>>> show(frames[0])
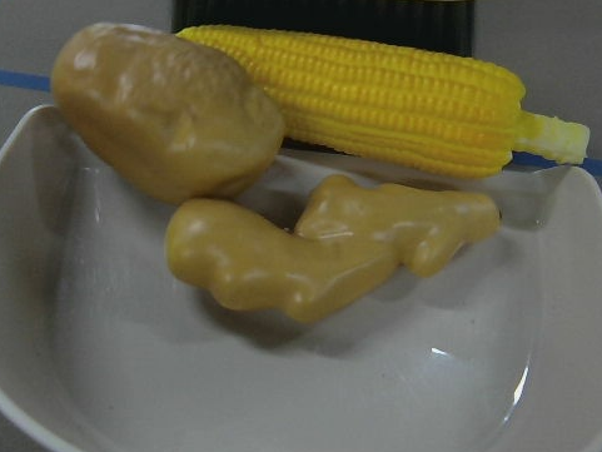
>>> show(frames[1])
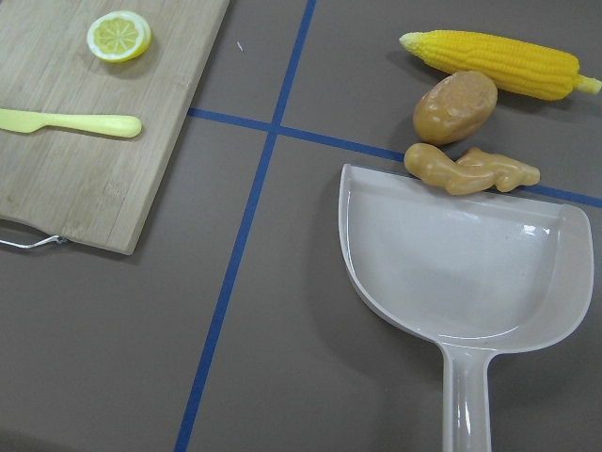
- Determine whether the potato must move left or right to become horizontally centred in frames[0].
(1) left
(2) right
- 2
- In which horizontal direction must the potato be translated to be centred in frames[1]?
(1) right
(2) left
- 2
